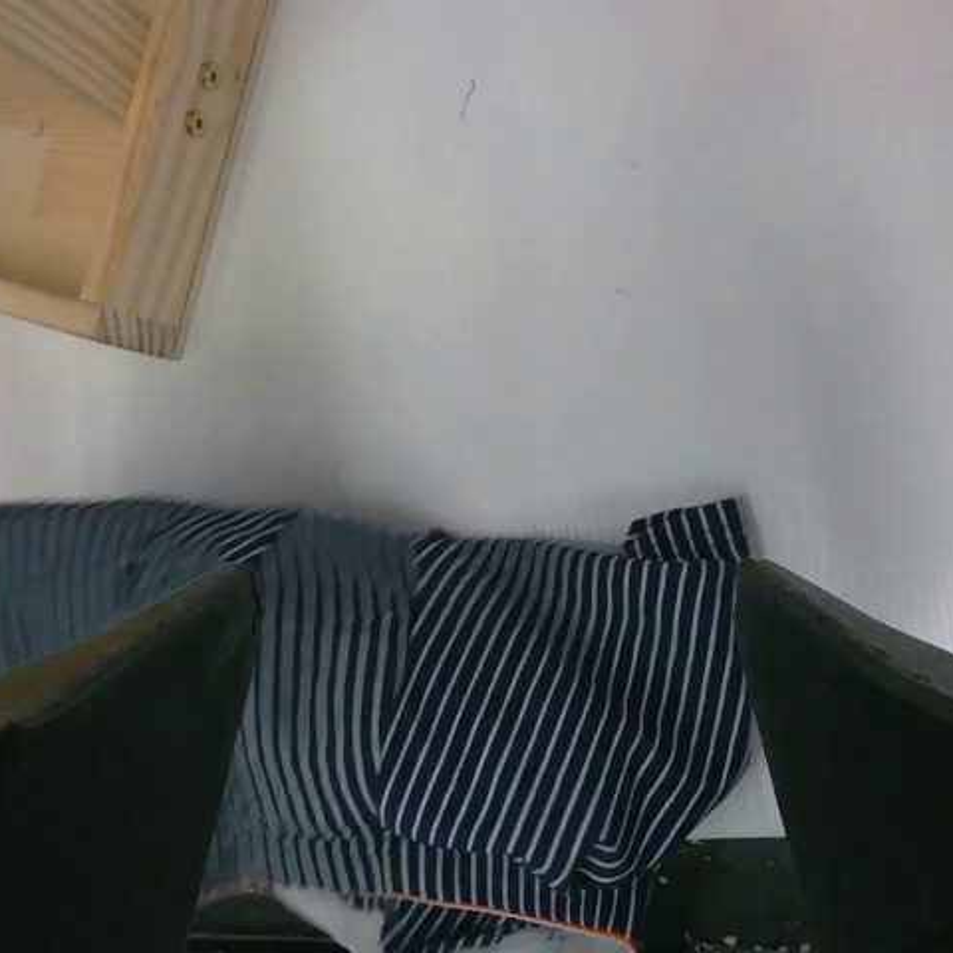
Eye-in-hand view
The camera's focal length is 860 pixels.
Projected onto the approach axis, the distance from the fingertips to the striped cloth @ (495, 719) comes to 1.8 inches.
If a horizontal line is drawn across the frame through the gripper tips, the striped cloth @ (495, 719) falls below it.
